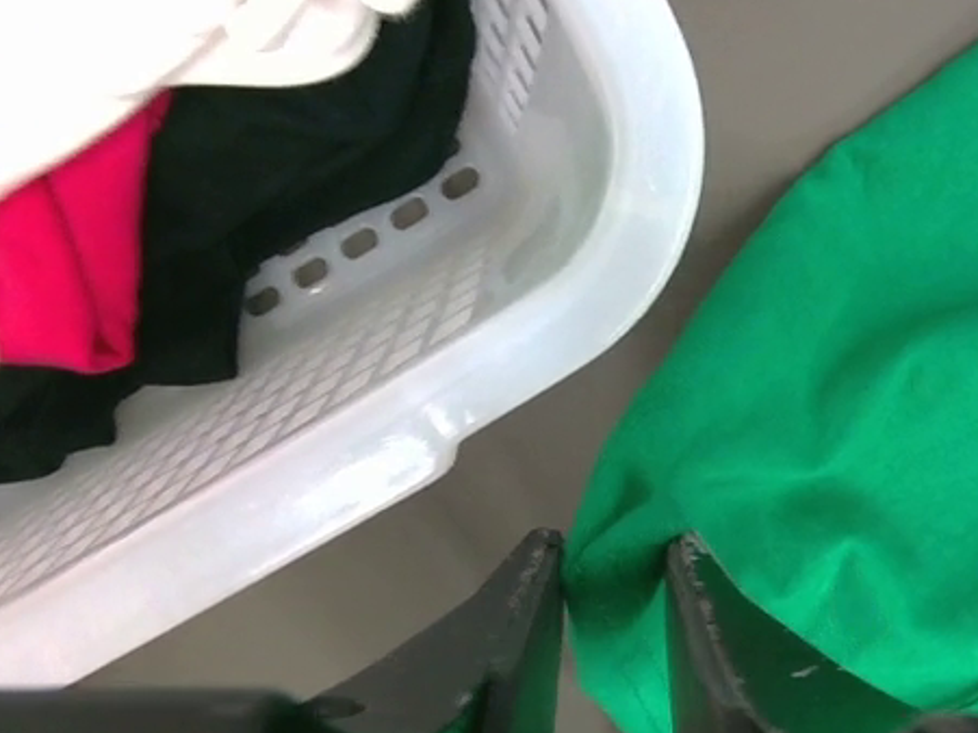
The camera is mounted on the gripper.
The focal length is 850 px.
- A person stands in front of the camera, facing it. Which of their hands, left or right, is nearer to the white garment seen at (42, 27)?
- Right
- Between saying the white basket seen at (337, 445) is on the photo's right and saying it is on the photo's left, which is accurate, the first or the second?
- The second
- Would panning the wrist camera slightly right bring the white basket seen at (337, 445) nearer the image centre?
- No
